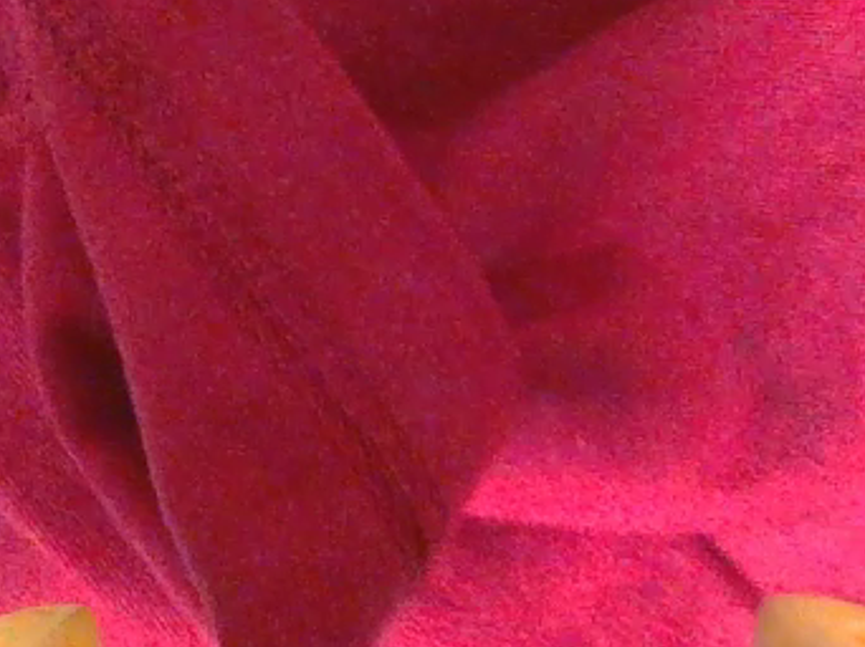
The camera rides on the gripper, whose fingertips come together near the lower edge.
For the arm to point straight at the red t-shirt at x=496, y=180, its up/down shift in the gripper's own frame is 25 millimeters up.
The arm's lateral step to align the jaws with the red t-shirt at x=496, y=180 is 10 millimeters to the right.
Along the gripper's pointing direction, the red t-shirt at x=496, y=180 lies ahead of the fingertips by 59 millimeters.
